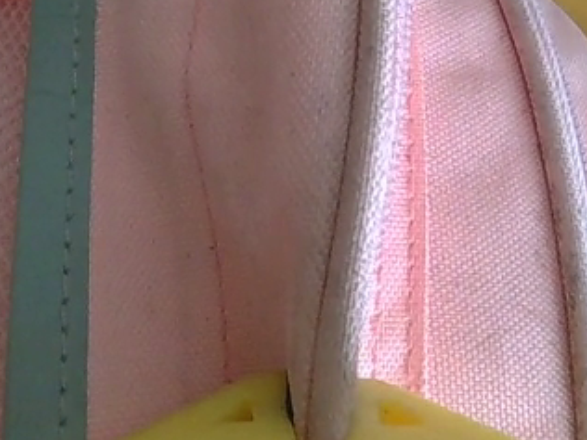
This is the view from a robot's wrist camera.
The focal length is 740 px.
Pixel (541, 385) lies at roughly 10.6 centimeters from the camera.
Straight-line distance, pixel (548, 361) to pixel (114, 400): 6.1 centimeters.
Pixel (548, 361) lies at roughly 10.7 centimeters from the camera.
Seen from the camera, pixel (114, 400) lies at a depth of 10.0 centimeters.
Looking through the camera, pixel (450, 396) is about 10.2 centimeters away.
